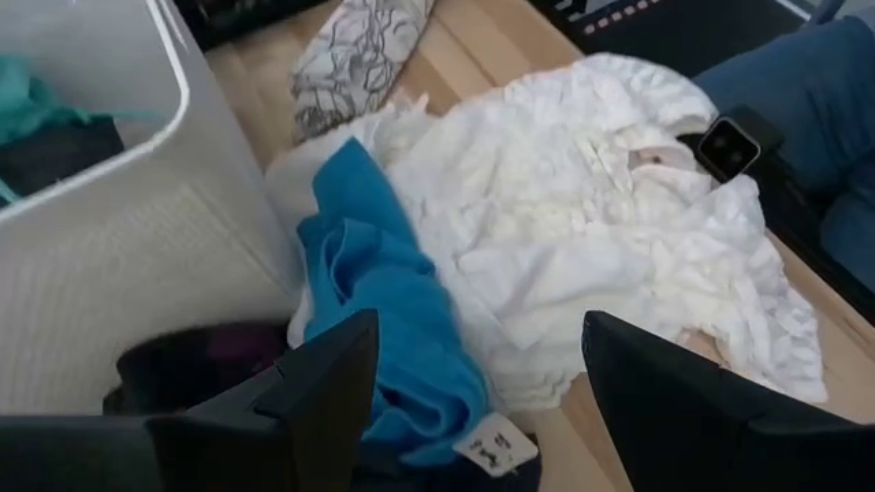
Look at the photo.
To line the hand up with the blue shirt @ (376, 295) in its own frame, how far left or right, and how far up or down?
left 0.049m and down 0.059m
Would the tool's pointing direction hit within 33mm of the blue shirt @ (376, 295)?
no
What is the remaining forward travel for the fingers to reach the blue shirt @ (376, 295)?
0.139m
